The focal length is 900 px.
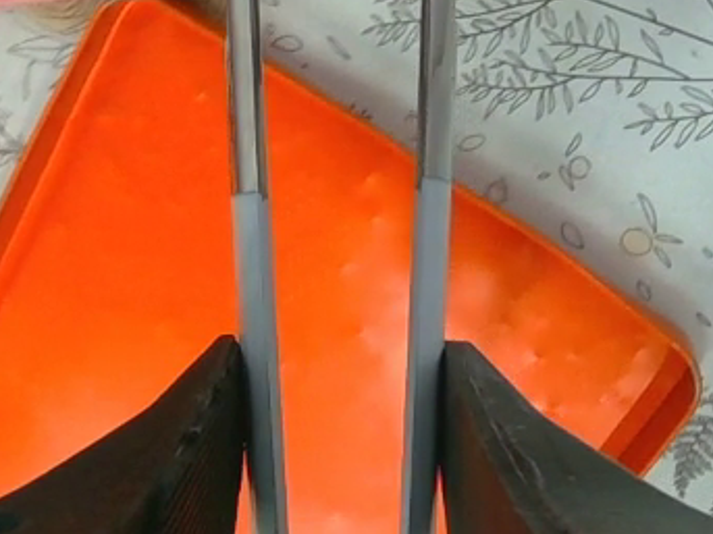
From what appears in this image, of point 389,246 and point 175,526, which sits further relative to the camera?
point 389,246

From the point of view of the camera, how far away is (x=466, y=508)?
91 millimetres

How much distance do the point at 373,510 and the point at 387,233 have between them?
95mm

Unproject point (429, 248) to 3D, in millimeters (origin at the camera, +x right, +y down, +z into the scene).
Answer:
(11, -3, 138)

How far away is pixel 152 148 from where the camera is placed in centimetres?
27.3

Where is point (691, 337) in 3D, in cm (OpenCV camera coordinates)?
(9.5, 2.0, 25.6)

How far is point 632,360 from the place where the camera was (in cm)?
26.2

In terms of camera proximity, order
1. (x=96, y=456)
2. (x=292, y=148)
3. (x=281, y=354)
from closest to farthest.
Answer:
1. (x=96, y=456)
2. (x=292, y=148)
3. (x=281, y=354)

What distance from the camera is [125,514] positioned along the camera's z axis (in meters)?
0.07

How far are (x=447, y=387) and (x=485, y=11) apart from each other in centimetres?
14.8

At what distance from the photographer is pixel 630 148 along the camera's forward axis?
0.801 feet

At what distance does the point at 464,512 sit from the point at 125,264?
0.711 feet

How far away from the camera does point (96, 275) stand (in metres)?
0.29

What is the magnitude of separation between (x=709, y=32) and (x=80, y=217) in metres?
0.19

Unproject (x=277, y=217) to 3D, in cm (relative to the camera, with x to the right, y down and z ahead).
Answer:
(-2.4, -1.5, 27.2)

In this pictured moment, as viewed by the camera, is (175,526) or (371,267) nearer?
(175,526)

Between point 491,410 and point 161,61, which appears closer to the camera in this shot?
point 491,410

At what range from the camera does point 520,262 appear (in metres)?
0.26

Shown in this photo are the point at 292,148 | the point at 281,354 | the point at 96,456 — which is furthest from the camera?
the point at 281,354

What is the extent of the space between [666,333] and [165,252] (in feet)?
0.50

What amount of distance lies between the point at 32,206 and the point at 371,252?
112mm

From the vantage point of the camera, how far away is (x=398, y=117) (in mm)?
256

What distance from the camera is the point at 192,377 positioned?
121mm
